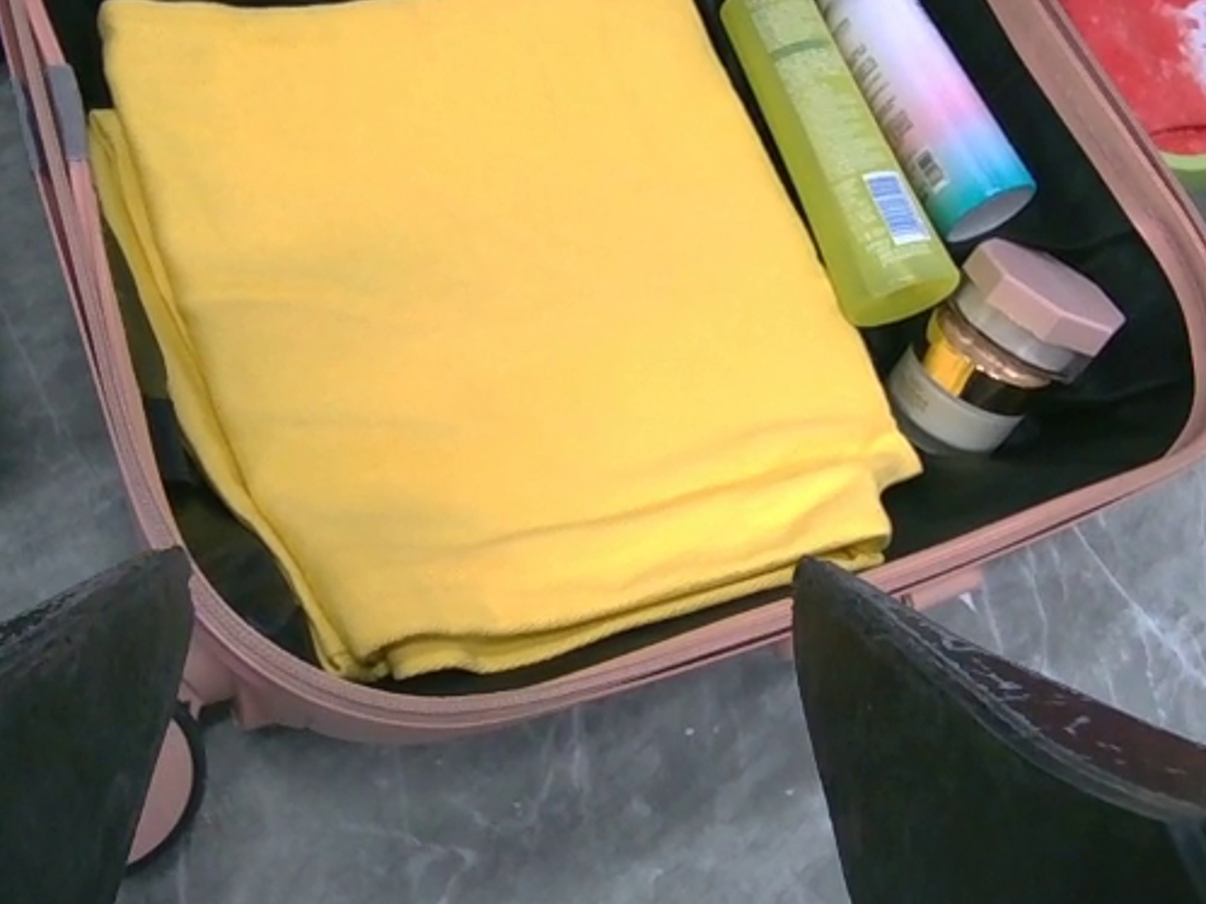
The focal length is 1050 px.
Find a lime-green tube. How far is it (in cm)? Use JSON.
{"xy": [890, 269], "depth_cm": 42.0}
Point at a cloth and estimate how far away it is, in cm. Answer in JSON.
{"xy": [535, 416], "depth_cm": 36.5}
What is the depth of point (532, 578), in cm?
32.0
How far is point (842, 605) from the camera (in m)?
0.112
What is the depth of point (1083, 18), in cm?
54.2
